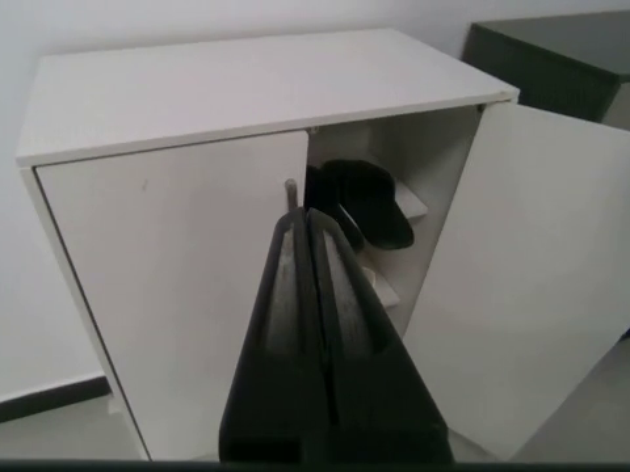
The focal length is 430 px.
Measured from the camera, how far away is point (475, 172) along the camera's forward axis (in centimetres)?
52.4

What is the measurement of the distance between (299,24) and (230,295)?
38.4 centimetres

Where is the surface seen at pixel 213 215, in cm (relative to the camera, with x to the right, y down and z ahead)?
(-9.7, -2.0, 40.3)

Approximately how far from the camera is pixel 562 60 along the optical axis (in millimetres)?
581

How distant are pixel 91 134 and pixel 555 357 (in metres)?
0.614

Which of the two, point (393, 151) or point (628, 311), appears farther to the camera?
point (393, 151)

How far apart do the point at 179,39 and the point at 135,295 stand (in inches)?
13.26

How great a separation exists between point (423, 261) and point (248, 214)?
34.2 cm

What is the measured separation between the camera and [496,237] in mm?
556

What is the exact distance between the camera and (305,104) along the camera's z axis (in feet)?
1.329

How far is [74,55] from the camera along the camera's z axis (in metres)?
0.496

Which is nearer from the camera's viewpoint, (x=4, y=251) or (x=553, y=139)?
(x=553, y=139)

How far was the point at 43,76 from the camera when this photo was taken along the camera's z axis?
0.433m

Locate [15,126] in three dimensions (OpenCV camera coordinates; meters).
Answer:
(-0.386, -0.142, 0.519)

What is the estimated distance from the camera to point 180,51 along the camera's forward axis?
513 mm

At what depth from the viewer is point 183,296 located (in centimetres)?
45.1

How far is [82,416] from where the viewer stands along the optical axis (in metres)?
0.849

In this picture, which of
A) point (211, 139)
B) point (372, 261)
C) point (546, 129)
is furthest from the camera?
point (372, 261)

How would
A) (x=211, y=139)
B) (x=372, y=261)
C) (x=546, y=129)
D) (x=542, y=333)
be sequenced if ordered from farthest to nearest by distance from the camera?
(x=372, y=261) → (x=542, y=333) → (x=546, y=129) → (x=211, y=139)

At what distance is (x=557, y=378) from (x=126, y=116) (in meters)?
0.627

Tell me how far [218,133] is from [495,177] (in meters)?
0.328

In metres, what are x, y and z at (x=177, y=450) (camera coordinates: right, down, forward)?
(-0.215, 0.335, 0.652)
